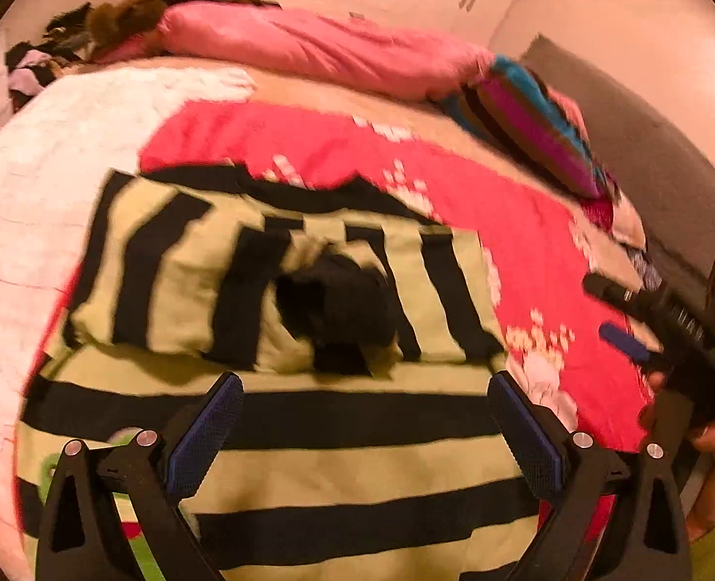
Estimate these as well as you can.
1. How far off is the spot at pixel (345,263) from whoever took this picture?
Somewhere near 21.2 cm.
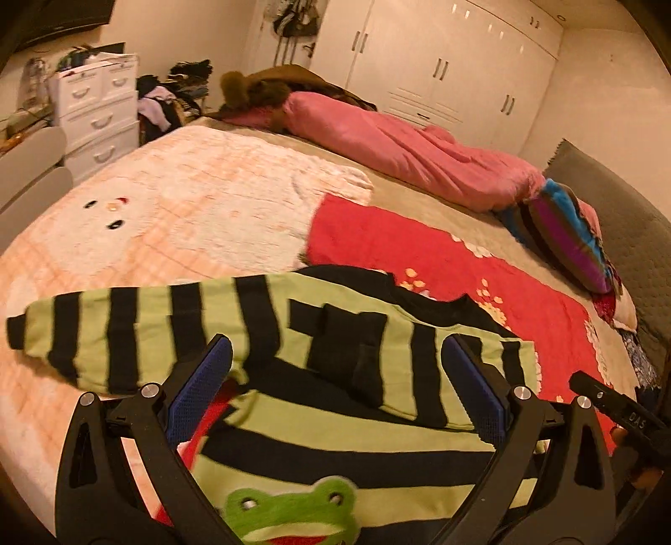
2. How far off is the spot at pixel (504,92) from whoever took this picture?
Somewhere near 173.1 cm.
